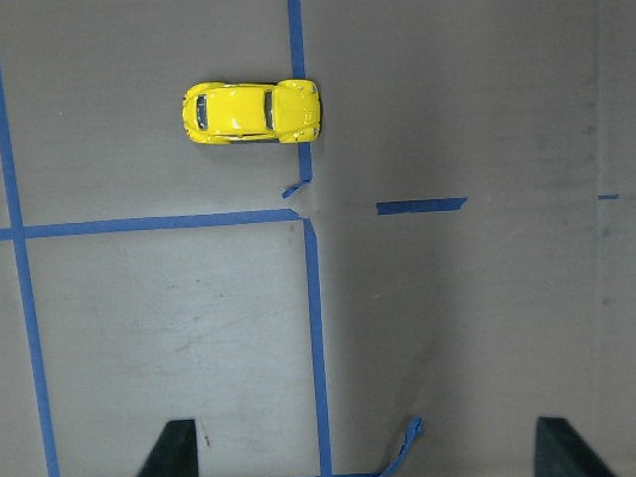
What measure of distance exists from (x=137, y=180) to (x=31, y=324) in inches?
6.18

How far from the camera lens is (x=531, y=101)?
1.436 feet

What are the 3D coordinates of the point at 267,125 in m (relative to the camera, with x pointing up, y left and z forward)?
(0.086, 0.038, 0.417)

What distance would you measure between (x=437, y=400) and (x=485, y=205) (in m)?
0.174

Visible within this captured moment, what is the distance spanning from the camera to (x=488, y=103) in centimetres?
43.8

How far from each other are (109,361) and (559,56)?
45.2 cm

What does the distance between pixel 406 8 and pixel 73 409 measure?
1.443 ft

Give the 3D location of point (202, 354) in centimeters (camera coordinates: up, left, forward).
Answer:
(-10.0, 10.0, 48.0)

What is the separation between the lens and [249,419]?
1.608 feet

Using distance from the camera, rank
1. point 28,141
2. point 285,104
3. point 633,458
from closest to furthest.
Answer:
point 285,104
point 28,141
point 633,458

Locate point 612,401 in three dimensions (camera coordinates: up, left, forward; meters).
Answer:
(-0.142, -0.258, 0.481)

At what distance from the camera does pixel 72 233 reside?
46.3 centimetres

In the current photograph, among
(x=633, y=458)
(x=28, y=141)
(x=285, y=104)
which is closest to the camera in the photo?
(x=285, y=104)

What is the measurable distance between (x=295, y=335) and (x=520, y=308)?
7.61 inches

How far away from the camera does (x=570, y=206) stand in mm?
452

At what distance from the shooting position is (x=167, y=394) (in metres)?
0.487

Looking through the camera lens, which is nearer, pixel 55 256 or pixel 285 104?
pixel 285 104

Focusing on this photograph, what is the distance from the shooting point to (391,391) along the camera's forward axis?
483 millimetres

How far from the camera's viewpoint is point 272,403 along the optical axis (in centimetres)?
48.7

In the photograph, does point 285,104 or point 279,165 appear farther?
point 279,165

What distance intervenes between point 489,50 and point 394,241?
0.171 m

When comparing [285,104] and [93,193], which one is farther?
[93,193]

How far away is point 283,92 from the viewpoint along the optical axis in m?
0.418
